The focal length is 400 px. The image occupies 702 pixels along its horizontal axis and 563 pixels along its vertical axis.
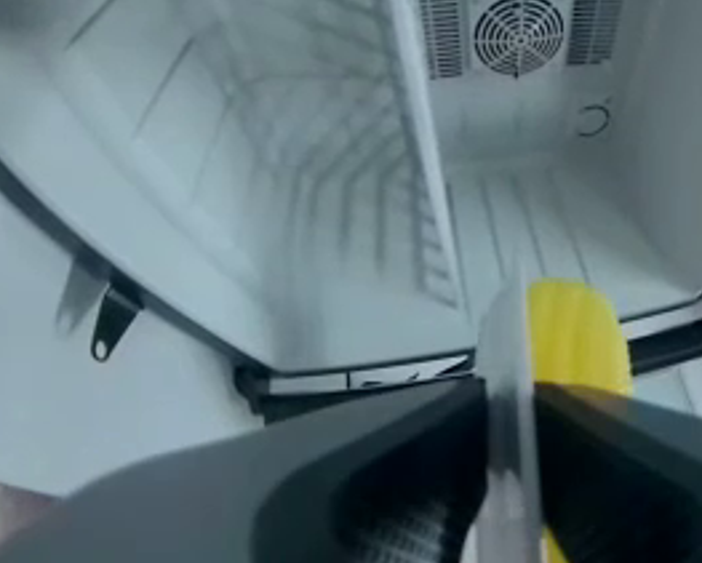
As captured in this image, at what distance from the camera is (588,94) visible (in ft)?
1.07

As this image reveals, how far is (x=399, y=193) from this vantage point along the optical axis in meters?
0.45

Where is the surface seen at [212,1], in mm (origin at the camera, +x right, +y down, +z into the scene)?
(-124, -204, 281)

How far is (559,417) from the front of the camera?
9.1cm

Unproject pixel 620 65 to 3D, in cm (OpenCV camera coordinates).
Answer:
(24.8, -20.7, 28.7)

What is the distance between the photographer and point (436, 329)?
377mm

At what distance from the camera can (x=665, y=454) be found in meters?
0.06

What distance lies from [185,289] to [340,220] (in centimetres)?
21.0

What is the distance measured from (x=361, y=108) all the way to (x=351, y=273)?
165 millimetres

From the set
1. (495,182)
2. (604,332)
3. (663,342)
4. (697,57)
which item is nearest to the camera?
(604,332)

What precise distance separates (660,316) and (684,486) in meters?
0.36

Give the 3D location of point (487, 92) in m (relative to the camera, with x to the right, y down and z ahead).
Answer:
(0.122, -0.182, 0.344)

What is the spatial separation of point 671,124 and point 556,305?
271 mm

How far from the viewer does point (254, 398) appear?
0.41m

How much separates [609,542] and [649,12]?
1.276 feet

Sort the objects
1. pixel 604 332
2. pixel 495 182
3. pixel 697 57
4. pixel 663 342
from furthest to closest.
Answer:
pixel 495 182 > pixel 663 342 > pixel 697 57 > pixel 604 332

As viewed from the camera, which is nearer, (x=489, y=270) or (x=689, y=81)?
(x=689, y=81)

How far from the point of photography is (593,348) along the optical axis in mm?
134

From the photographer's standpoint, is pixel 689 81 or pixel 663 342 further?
pixel 663 342

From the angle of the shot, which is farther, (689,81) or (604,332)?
(689,81)

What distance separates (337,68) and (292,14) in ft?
0.21

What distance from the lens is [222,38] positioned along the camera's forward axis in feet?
1.01

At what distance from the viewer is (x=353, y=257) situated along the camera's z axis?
43.1cm
